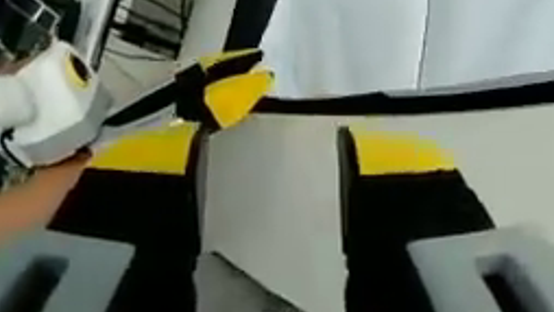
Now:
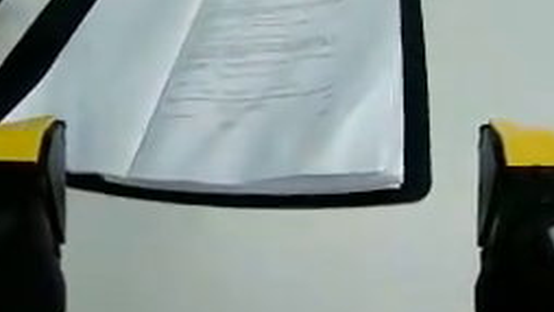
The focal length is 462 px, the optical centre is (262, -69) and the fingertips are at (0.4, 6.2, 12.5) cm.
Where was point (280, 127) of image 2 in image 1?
out of view
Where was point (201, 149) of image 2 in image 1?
[517, 15]
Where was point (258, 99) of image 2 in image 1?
out of view
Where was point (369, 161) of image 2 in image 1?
out of view
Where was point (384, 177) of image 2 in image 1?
out of view
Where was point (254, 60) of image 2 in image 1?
out of view
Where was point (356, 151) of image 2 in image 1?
out of view
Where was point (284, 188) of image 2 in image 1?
out of view
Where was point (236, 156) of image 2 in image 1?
out of view
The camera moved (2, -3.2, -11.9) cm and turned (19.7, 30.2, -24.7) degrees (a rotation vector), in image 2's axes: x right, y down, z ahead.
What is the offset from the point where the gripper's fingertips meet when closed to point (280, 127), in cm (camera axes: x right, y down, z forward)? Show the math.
In image 1: out of view, so can't triangulate
Estimated depth ≈ 27.4 cm
Right of the camera ≈ 1.1 cm
Down from the camera ≈ 12.4 cm
Offset = (right, down, depth) - fingertips = (1.1, 12.4, 27.4) - (0.4, 6.2, 12.5) = (0.7, 6.2, 14.9) cm
Is that point where the fingertips would close? no
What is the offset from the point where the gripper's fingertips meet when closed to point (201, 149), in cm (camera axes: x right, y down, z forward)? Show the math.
In image 1: (517, 15)
Lens distortion: too large to triangulate
Estimated depth ≈ 28.0 cm
Right of the camera ≈ -4.0 cm
Down from the camera ≈ 14.5 cm
Offset = (right, down, depth) - fingertips = (-4.0, 14.5, 28.0) - (0.4, 6.2, 12.5) = (-4.4, 8.3, 15.5) cm
Is that point where the fingertips would close? no
